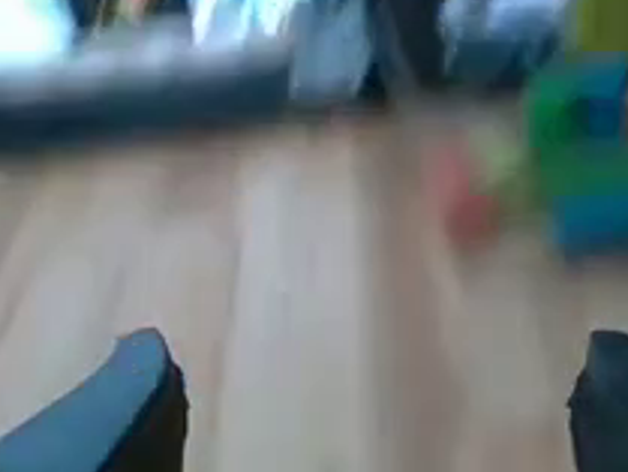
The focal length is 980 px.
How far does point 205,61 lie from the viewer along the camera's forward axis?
756 millimetres

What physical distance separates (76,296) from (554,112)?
292mm

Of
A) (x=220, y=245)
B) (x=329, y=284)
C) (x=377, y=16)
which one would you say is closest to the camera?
(x=329, y=284)

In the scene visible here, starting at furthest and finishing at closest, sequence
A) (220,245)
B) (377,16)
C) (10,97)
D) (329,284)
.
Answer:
(10,97), (377,16), (220,245), (329,284)

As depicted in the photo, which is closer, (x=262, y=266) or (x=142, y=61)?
(x=262, y=266)

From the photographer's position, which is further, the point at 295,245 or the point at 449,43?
the point at 449,43

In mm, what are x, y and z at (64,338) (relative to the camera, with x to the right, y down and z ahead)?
(-139, 56, 537)

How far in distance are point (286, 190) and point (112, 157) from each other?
146mm

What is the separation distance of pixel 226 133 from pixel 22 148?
0.16 meters

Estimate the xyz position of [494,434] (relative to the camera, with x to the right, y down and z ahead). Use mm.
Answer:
(79, 87, 434)

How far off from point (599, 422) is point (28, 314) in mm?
501

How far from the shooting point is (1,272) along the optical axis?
59.8cm

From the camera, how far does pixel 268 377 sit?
48.6 centimetres

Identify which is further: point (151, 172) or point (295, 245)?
point (151, 172)

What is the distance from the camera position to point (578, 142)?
548 mm

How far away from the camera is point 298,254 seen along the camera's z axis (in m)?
0.56

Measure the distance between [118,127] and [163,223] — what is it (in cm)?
13.3

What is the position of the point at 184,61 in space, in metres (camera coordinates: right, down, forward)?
(-0.103, -0.137, 0.763)

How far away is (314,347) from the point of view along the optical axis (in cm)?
49.7

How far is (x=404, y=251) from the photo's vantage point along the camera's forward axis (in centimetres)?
54.9

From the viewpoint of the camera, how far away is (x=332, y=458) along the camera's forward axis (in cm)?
43.9

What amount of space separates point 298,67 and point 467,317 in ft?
0.90

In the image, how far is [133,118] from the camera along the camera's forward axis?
707 mm
